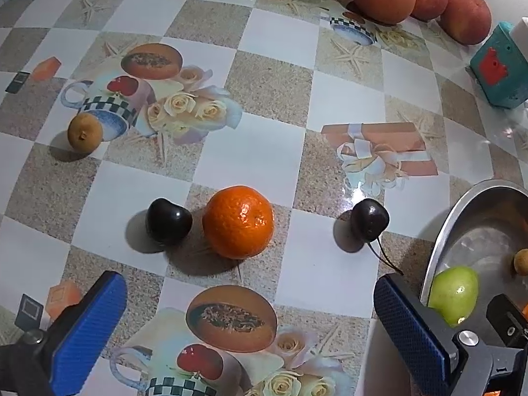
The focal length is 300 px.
1. If the camera stays put, does the dark glossy cherry seen at (167,222) need to go right or left to end up horizontally centred?
right
2. The dark glossy cherry seen at (167,222) is the goal: which vertical direction on screen gets the small brown round longan seen at (85,132) there?
down
3. Which vertical direction in the frame gets the round orange mandarin seen at (238,222) over to the small brown round longan seen at (85,132)?
up
4. in the frame, does the small brown round longan seen at (85,132) sit left or right of the round orange mandarin seen at (238,222)?
left
5. The small brown round longan seen at (85,132) stays put; if you carried the thin stem seen at (386,261) there, would you move it right or left across the image?
left
6. On the screen, to get to the thin stem seen at (386,261), which vertical direction does the small brown round longan seen at (85,132) need to take?
down
